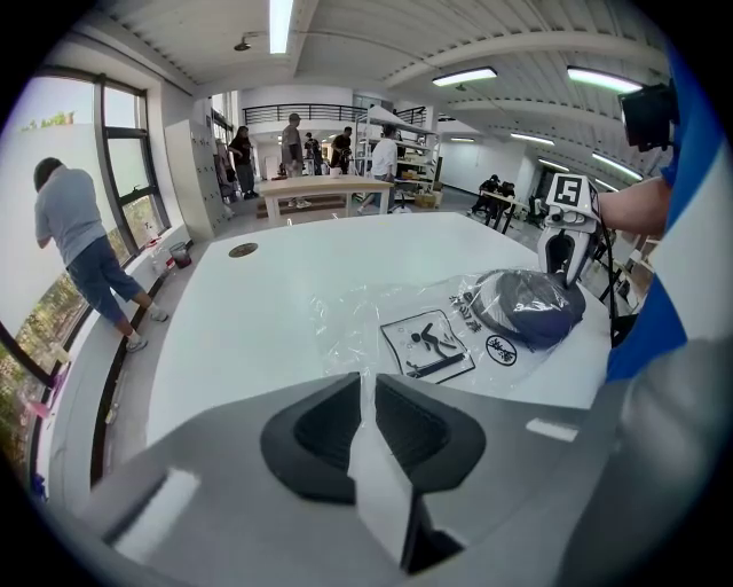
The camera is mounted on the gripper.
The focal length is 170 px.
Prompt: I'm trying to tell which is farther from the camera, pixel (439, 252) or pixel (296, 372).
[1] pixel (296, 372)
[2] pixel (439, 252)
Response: 2

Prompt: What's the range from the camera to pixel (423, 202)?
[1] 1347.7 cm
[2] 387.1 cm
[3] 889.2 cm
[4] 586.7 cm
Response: 2

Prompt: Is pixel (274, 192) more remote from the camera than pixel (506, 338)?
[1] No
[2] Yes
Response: 2

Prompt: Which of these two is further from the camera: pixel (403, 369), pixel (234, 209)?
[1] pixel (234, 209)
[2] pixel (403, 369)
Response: 1

